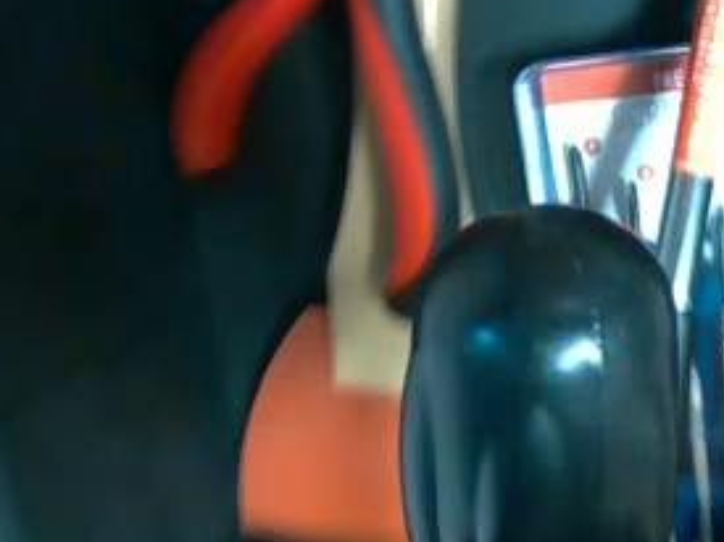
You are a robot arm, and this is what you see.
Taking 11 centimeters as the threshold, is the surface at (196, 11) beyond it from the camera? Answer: yes
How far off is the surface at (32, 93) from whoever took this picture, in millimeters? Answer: roughly 196 millimeters
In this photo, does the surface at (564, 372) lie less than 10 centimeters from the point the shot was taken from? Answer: yes
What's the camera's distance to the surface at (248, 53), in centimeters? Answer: roughly 21.1 centimeters
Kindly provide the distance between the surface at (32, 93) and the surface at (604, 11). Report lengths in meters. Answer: roughly 0.120 meters
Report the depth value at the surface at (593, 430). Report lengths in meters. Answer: roughly 0.062 meters
